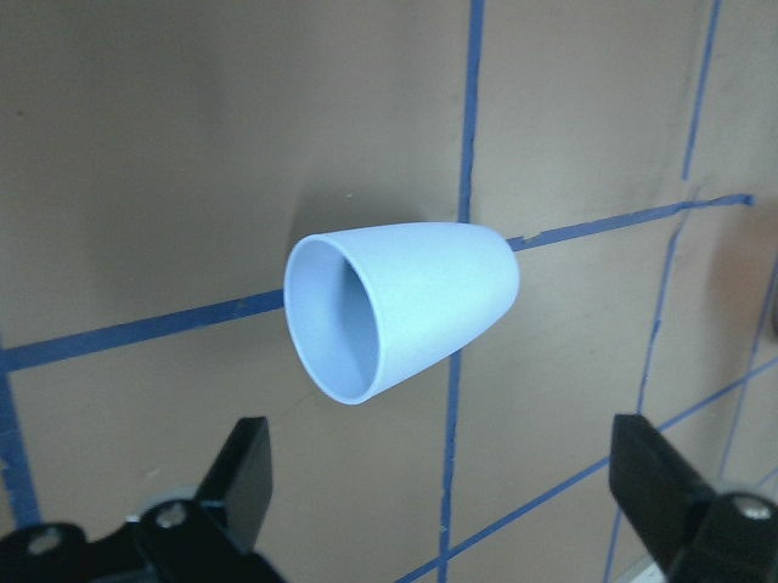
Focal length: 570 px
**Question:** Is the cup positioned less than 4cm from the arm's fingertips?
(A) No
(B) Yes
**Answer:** A

